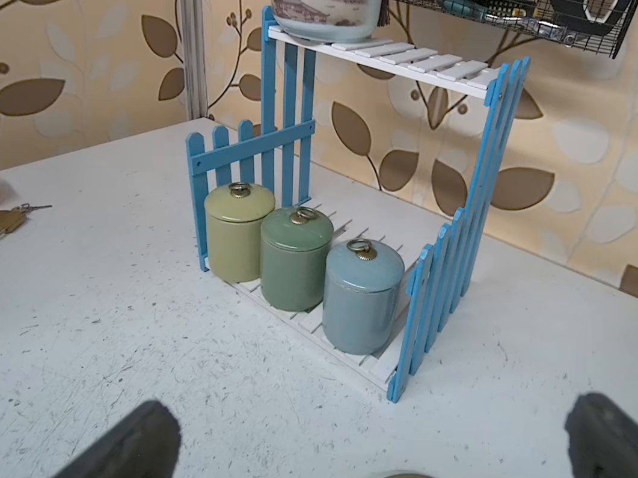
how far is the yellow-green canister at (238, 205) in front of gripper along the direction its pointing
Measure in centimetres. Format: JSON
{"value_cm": 34.0}
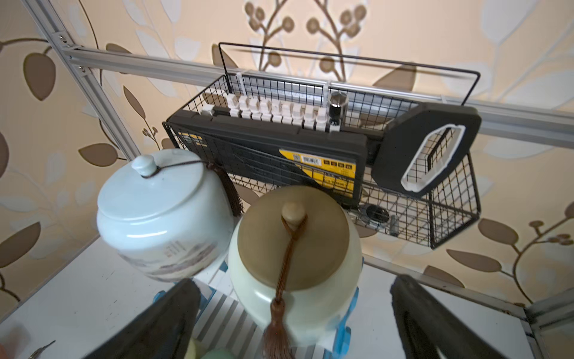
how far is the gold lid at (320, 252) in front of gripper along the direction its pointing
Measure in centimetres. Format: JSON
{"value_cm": 5.8}
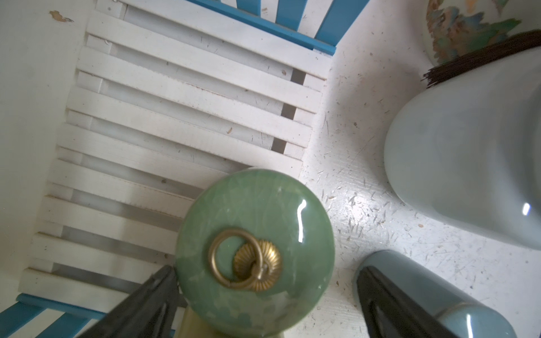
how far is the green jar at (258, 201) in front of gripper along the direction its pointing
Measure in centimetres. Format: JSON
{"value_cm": 0.8}
